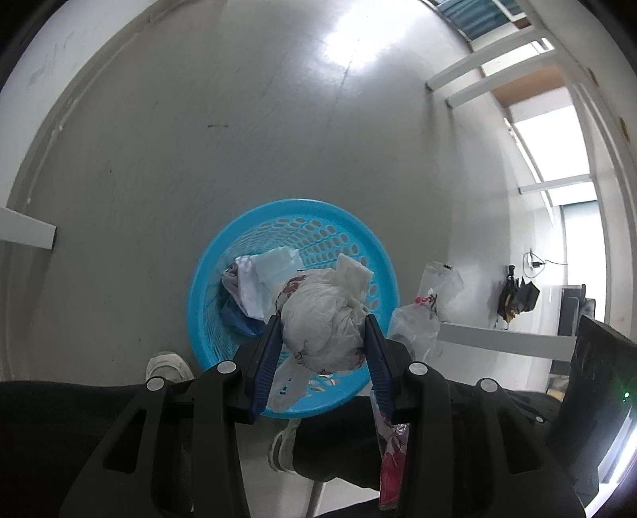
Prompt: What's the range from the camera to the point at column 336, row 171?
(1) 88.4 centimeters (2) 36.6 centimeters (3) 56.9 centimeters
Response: (3) 56.9 centimeters

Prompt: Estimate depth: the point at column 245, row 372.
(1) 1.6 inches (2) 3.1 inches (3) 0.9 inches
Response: (2) 3.1 inches

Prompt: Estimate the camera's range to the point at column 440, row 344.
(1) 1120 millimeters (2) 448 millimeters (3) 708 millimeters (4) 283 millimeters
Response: (3) 708 millimeters

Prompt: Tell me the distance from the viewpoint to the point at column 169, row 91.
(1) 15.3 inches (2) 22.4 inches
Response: (1) 15.3 inches

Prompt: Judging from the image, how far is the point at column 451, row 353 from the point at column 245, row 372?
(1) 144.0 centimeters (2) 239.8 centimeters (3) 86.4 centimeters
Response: (3) 86.4 centimeters

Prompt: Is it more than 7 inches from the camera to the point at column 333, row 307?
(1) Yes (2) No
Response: (2) No

